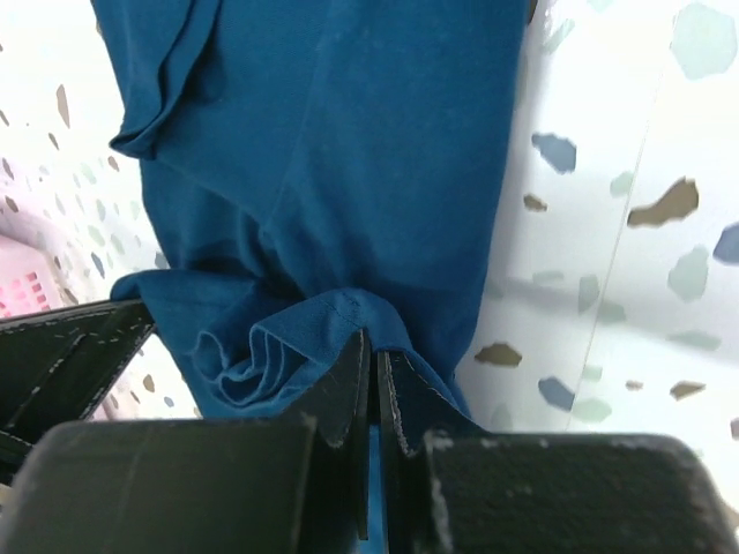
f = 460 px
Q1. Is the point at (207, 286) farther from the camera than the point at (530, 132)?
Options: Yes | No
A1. Yes

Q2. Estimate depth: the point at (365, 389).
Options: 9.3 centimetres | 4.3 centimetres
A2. 9.3 centimetres

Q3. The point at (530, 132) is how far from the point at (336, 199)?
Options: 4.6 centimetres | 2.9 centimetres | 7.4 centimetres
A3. 7.4 centimetres

